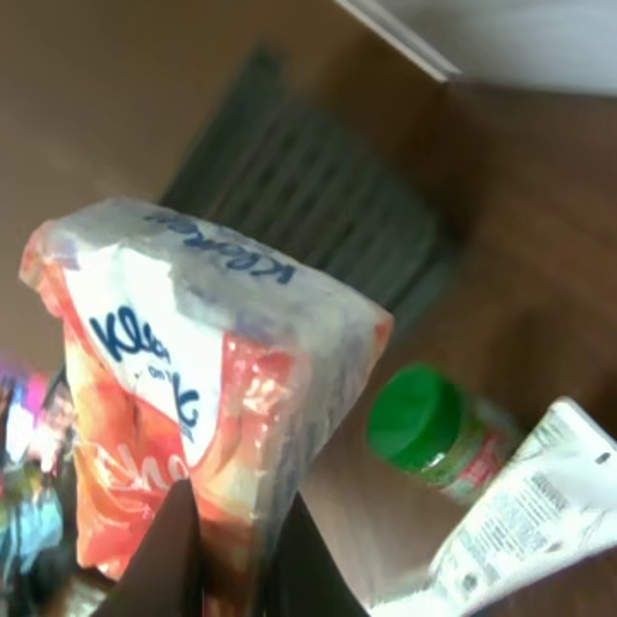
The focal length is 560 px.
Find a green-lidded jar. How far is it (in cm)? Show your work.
Position in the image: (443, 436)
Edge pixels: (414, 474), (465, 392)
Size in the image = √((465 - 414)² + (474 - 392)²) = 97 px
Physical size ≈ 6.0 cm
Depth = focal length · physical size / size in the image = 560 · 6.0 / 97 = 34.6 cm
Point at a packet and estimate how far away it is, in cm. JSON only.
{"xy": [225, 343], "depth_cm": 6.8}
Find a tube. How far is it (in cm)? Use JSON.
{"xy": [571, 499], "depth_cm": 28.9}
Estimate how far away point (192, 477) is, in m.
0.07
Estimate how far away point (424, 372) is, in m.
0.36
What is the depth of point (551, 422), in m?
0.32
